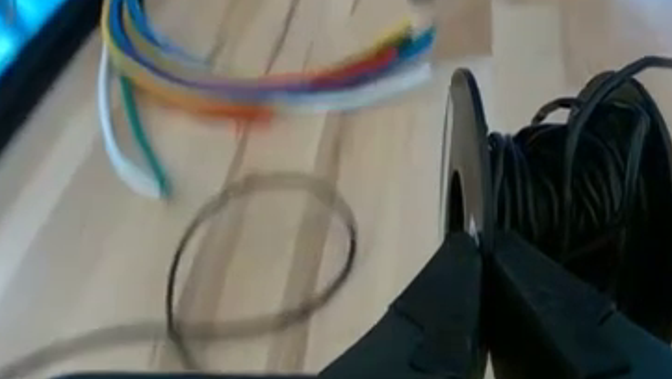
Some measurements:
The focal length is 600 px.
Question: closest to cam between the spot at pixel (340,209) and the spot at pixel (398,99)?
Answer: the spot at pixel (340,209)

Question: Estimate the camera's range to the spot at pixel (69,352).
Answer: ~25.2 cm

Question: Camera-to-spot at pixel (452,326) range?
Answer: ~6.8 cm

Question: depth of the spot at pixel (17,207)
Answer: ~32.1 cm

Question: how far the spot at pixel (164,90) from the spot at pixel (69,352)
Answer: ~15.5 cm

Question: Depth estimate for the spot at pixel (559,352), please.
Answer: ~6.1 cm

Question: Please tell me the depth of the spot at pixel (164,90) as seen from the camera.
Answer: ~35.0 cm

